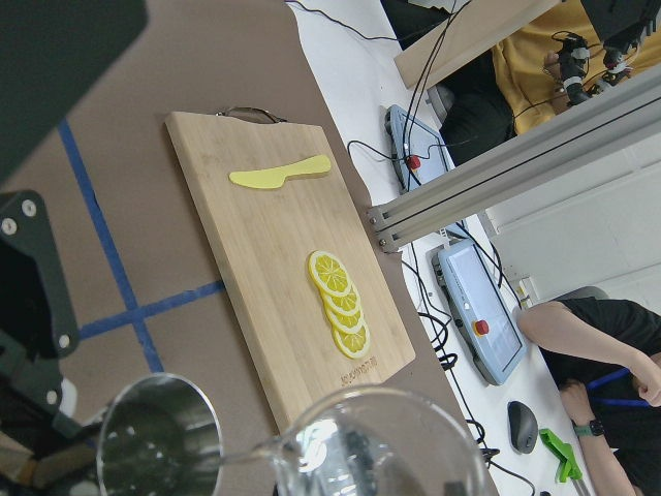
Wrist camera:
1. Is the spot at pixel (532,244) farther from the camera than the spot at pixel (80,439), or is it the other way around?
The spot at pixel (532,244).
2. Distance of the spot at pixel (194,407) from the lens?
16.7 centimeters.
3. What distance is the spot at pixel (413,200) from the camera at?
62.3 centimeters.
